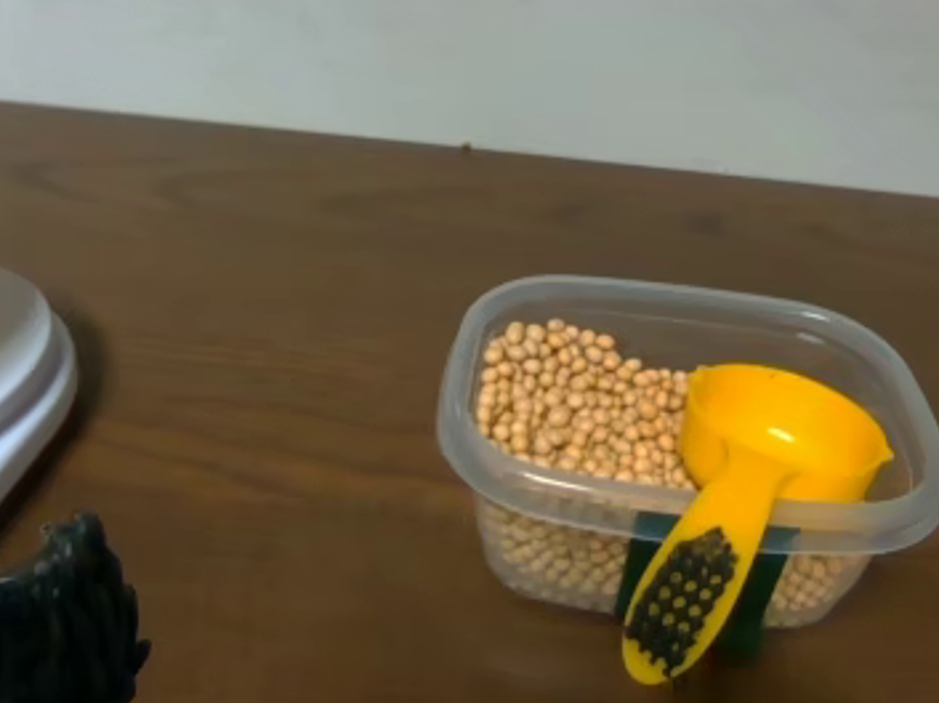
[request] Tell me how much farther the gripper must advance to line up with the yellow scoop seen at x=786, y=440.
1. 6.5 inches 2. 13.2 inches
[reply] 1
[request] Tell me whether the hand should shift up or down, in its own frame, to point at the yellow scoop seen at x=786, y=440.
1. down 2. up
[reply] 1
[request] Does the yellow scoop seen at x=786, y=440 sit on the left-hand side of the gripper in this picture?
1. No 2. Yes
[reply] 1
